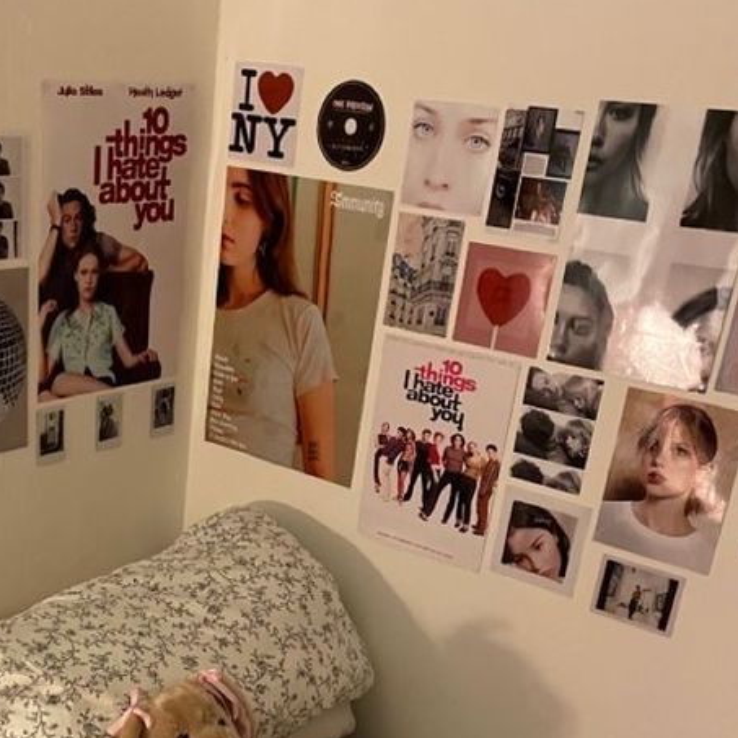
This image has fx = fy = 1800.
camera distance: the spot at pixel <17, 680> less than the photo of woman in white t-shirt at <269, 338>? Yes
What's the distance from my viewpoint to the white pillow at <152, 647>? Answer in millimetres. 2185 millimetres, roughly.
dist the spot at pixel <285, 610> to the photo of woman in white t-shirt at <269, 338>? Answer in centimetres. roughly 39.0 centimetres
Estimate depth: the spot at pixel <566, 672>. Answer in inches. 88.7 inches from the camera.
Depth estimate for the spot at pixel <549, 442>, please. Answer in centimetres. About 217.2 centimetres from the camera.
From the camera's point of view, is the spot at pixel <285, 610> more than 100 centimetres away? Yes
